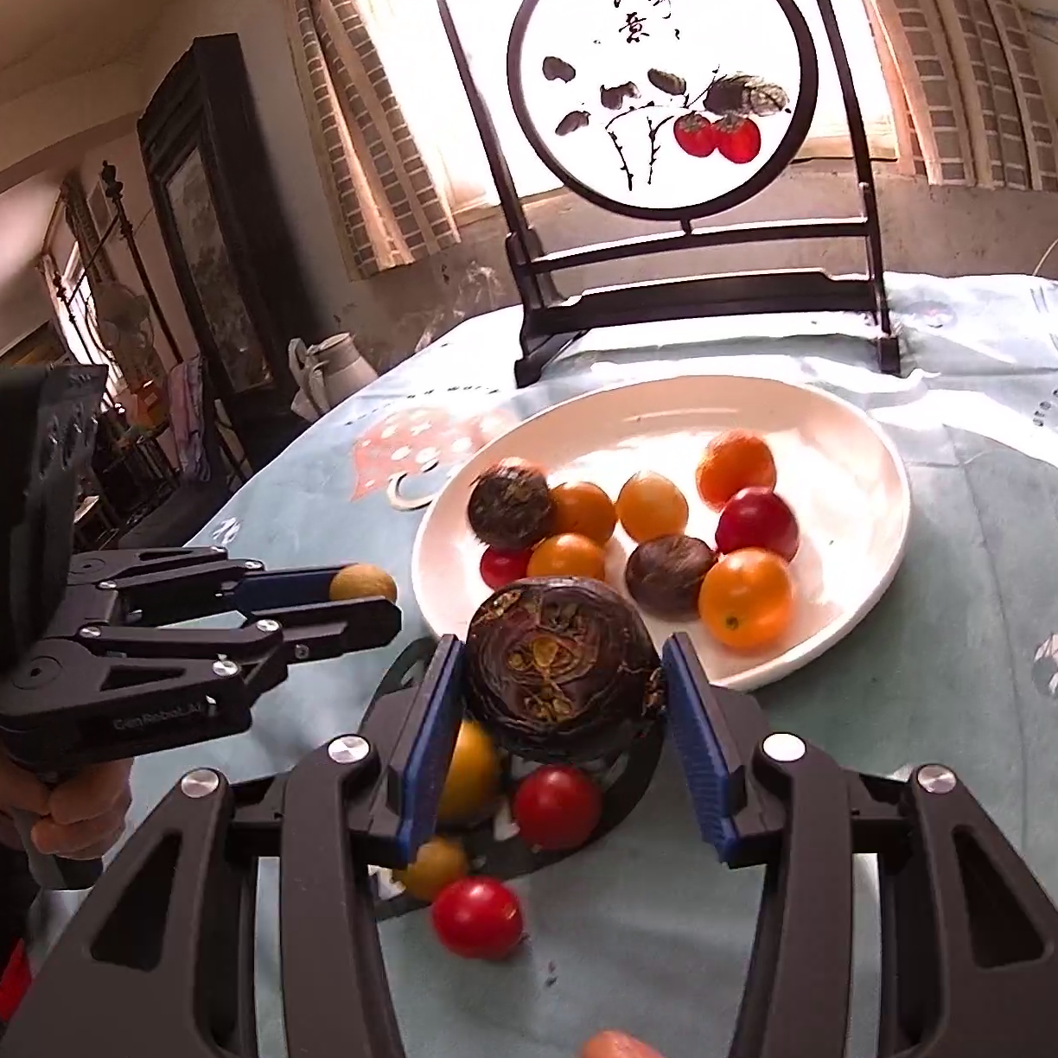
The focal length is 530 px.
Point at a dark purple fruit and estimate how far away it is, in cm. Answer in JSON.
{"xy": [564, 672], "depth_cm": 10.3}
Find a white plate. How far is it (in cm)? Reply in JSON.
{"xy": [842, 477], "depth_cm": 25.9}
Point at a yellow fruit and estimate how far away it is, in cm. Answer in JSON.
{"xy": [361, 578], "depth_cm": 18.6}
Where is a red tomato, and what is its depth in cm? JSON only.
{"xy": [477, 918], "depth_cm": 12.6}
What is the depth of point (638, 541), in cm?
25.2
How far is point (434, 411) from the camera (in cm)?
49.3
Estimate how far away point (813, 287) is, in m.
0.409
